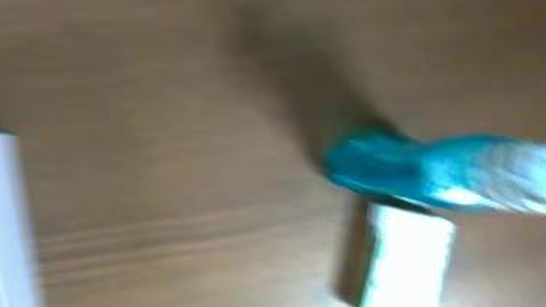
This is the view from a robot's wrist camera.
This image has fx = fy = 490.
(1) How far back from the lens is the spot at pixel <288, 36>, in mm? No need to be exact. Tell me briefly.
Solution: The camera is 370 mm from the spot at pixel <288, 36>.
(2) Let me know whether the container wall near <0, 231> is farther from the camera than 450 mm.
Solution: no
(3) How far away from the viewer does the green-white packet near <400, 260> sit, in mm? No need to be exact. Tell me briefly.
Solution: Approximately 367 mm.
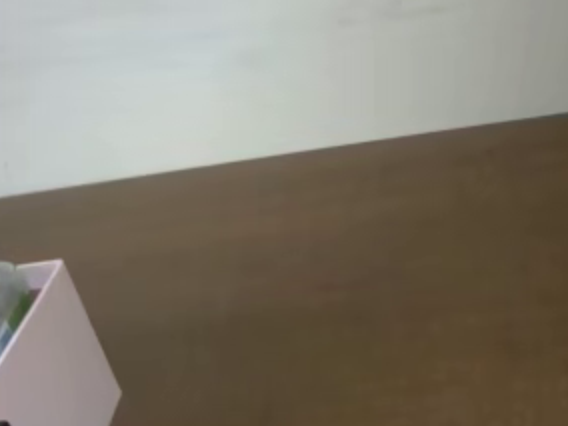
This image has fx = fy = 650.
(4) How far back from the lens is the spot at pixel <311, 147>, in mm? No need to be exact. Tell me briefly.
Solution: The camera is 626 mm from the spot at pixel <311, 147>.
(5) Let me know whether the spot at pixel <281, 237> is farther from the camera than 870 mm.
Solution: no
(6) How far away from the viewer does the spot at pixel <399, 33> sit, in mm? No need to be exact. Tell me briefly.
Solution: Approximately 567 mm.
